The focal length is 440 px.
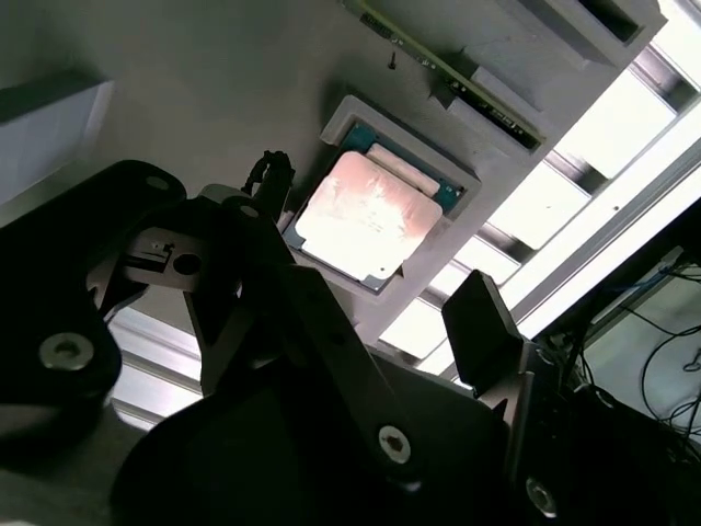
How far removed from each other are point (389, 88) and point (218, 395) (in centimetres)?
11.4

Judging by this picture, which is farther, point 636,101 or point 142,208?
point 636,101

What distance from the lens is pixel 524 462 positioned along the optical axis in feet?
0.245

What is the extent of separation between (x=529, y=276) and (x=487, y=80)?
10.4 cm

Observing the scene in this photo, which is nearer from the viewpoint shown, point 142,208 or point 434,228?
point 142,208

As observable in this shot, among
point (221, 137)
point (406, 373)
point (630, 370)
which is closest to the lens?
point (406, 373)

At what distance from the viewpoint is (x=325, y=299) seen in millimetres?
90

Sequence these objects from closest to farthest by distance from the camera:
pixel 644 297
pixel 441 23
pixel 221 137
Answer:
1. pixel 441 23
2. pixel 221 137
3. pixel 644 297

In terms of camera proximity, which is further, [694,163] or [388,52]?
[694,163]

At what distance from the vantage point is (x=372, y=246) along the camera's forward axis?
0.162 metres

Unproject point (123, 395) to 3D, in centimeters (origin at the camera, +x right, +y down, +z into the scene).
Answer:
(-12.6, 7.6, 24.0)

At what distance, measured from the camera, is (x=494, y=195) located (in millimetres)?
166

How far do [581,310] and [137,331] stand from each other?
46.65 inches

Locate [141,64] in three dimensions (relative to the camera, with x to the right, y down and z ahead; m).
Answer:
(-0.068, -0.065, 0.142)

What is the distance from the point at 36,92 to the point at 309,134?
0.267 feet

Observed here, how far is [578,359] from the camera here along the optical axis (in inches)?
46.45

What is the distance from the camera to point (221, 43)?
0.455 feet

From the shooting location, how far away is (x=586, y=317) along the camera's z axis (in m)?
1.026

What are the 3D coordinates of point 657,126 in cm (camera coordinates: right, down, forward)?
(11.5, -5.0, 16.0)

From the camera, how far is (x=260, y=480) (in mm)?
60

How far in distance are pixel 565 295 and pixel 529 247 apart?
34mm

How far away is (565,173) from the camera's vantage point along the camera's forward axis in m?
0.170

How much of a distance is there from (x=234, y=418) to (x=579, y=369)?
1.325 metres
